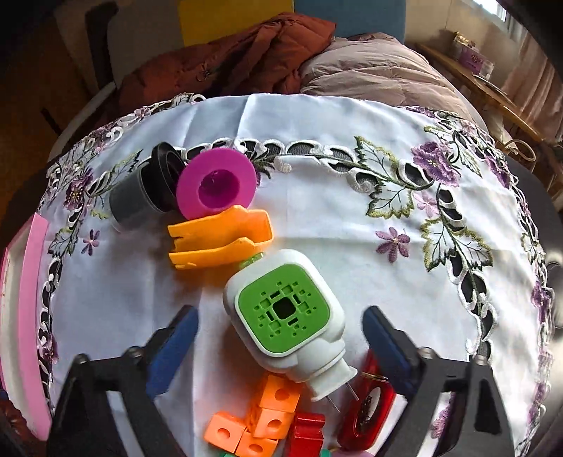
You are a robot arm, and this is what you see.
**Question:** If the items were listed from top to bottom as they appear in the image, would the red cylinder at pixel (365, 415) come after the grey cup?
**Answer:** yes

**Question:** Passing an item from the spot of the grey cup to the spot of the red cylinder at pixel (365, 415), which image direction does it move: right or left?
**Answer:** right

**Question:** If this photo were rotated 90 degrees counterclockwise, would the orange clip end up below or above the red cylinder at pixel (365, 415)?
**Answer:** below

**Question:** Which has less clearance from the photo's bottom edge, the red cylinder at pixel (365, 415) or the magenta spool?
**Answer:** the red cylinder

